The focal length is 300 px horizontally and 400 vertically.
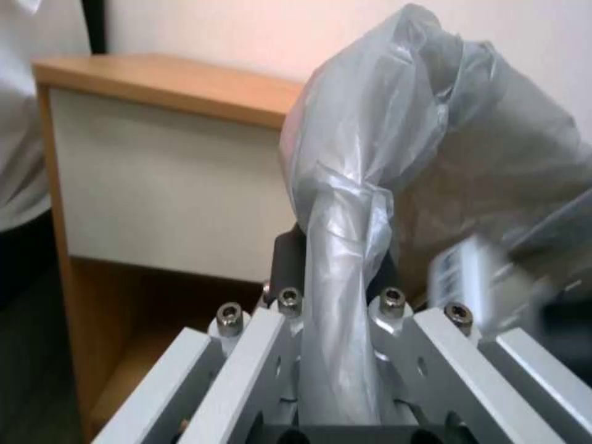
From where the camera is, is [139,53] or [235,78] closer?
[235,78]

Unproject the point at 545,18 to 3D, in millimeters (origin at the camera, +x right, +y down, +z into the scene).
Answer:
(495, -302, 587)

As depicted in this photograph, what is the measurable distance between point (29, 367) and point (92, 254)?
0.926 feet

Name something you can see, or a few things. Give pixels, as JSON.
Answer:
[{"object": "garbage bag", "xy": [395, 123]}]

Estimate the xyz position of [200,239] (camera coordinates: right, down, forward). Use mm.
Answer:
(-109, 15, 342)

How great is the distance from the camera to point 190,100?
0.280 metres

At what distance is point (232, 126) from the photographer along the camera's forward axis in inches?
11.87

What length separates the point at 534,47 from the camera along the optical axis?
602mm

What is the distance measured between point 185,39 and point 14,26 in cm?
27.7

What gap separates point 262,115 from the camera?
0.288m

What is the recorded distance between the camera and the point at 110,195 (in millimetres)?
322

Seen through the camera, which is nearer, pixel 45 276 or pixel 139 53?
pixel 45 276

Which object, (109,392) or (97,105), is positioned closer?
(97,105)

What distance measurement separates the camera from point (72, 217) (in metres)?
0.330

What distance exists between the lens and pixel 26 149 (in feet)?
1.154

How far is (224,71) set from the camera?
547 mm

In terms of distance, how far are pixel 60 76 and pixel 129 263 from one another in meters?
0.158

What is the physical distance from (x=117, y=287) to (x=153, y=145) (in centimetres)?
26.3
